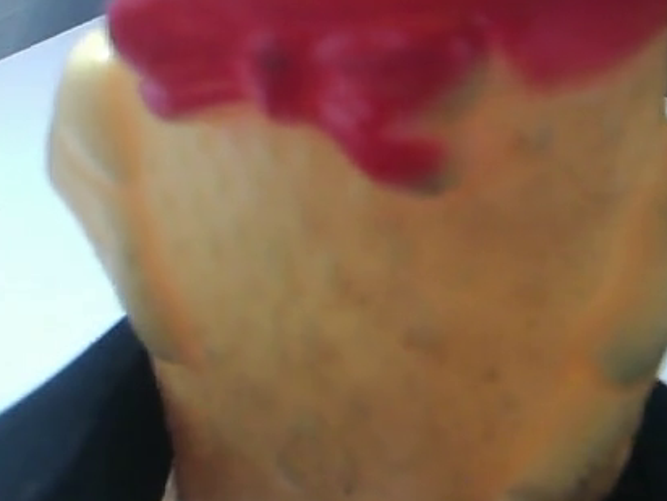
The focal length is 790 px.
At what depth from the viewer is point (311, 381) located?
0.262ft

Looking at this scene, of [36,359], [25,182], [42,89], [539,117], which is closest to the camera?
[539,117]

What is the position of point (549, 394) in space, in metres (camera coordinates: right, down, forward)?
(0.021, 0.014, 0.079)

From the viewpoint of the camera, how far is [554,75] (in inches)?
2.80

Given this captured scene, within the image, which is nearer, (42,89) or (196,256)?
(196,256)

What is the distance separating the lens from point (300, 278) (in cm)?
7.7

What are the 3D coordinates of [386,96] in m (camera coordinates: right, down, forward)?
(0.005, -0.014, 0.069)

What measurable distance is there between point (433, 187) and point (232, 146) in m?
0.019

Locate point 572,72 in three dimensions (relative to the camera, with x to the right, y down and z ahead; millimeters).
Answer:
(22, -16, 71)

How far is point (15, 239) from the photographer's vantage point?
491mm

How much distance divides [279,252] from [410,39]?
0.077ft

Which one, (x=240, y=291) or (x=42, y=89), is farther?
(x=42, y=89)

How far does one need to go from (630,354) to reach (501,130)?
0.025 metres

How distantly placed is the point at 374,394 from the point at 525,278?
1.8 centimetres

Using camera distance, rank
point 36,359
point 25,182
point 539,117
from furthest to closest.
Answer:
point 25,182 > point 36,359 > point 539,117

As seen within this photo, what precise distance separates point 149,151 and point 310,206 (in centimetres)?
1.8

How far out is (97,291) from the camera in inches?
18.22

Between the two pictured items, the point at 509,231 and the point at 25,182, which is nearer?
the point at 509,231

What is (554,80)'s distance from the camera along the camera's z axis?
0.071 m

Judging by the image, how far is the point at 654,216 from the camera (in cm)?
7.8

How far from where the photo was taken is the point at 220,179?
0.076 meters

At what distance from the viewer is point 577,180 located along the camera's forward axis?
0.074 meters
